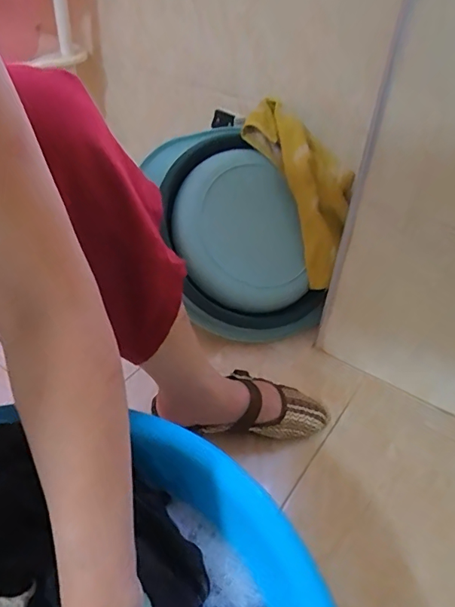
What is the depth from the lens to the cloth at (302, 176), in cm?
84.5
